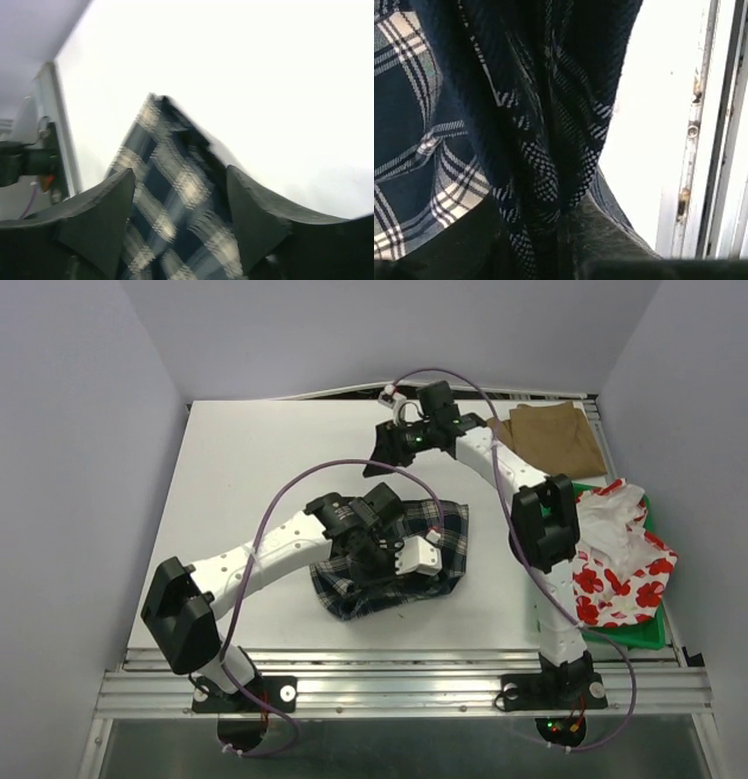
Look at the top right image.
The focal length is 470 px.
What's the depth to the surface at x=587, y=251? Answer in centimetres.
Its depth is about 8.1 cm.

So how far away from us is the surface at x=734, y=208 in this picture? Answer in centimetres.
Roughly 32.1 cm.

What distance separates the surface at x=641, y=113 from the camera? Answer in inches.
Its depth is about 11.1 in.

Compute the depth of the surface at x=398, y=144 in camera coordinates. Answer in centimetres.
Depth: 25.0 cm.

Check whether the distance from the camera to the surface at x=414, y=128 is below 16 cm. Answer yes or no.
No.

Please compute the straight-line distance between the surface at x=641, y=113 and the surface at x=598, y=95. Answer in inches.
Best guess: 7.0 in.

